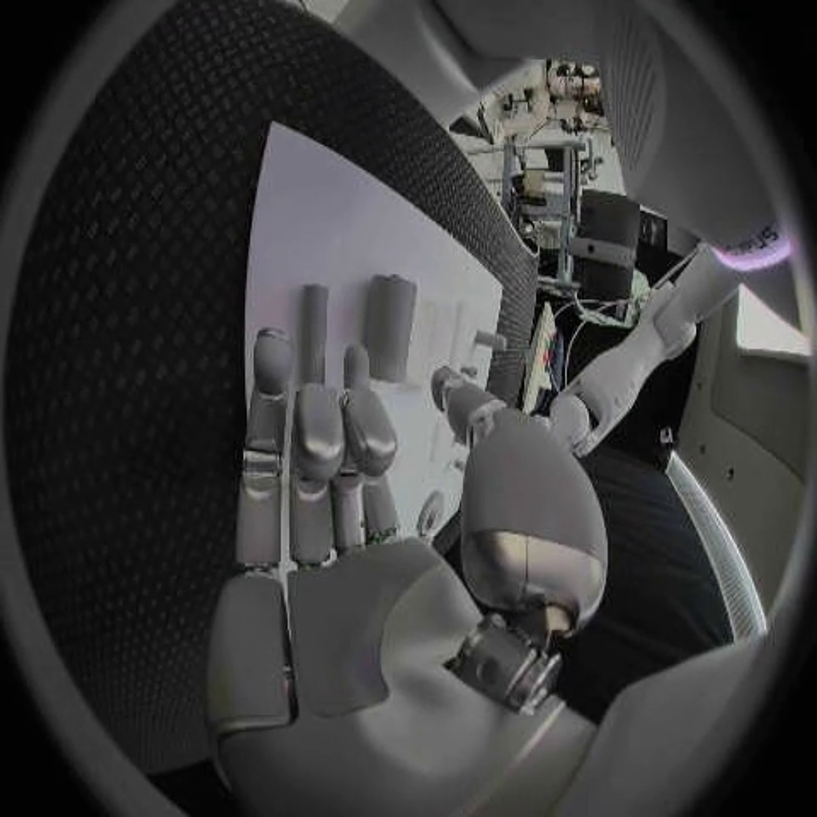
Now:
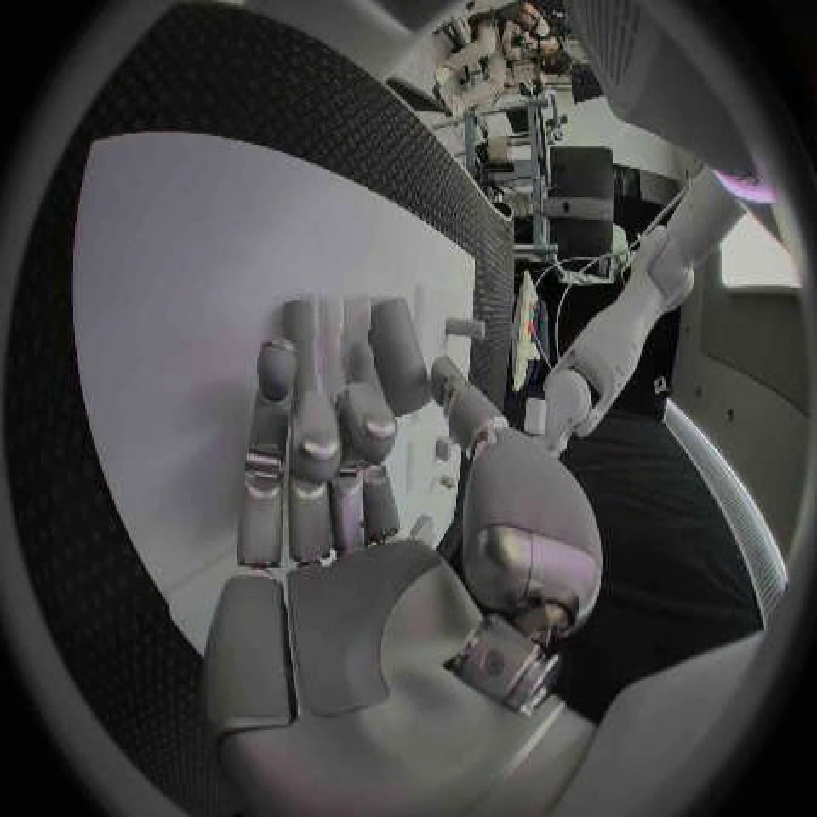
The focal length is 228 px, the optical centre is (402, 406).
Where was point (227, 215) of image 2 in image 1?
[349, 219]
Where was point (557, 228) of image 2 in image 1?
[580, 267]
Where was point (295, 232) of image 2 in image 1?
[388, 243]
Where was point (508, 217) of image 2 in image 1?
[533, 252]
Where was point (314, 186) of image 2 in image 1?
[401, 213]
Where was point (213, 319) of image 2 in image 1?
[333, 286]
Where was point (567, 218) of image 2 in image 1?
[590, 259]
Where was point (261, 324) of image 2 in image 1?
[360, 299]
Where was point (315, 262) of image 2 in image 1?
[397, 268]
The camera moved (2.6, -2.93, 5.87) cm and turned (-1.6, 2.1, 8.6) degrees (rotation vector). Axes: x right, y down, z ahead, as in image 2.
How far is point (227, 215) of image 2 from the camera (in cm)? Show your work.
Match in image 1: (349, 219)
Lens distortion: too large to triangulate
Depth ~ 7.5 cm
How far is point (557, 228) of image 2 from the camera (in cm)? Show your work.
Match in image 1: (580, 267)
Lens distortion: too large to triangulate
Depth ~ 84.4 cm
